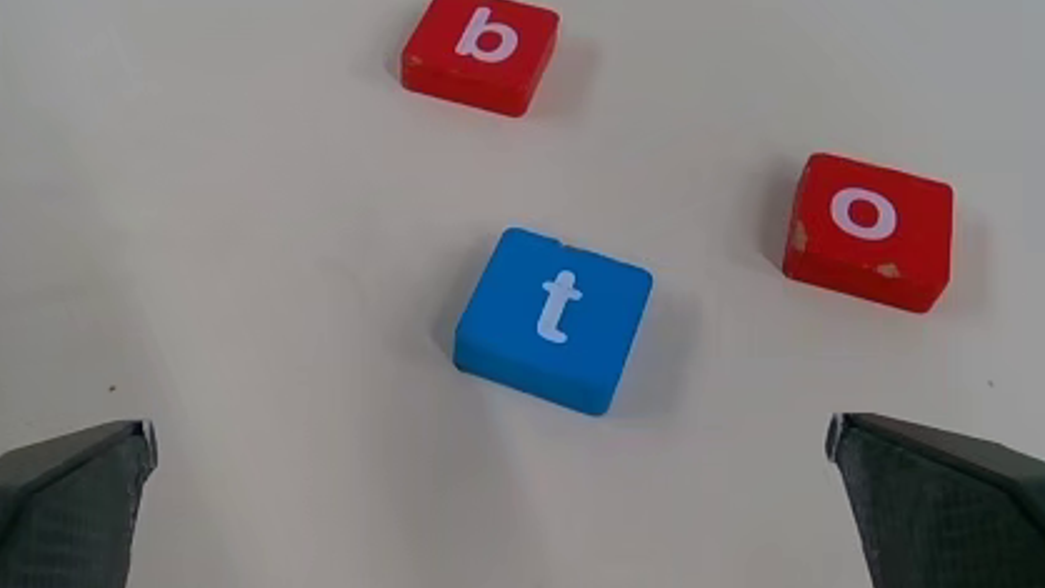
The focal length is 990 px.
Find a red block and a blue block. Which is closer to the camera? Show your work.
Red block: pixel (476, 48), depth ≈ 22.4 cm
Blue block: pixel (553, 311), depth ≈ 18.3 cm
Compare the depths: 18.3 < 22.4
Closer: blue block
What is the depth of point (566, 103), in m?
0.238
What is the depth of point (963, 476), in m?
0.080
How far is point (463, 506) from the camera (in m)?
0.178
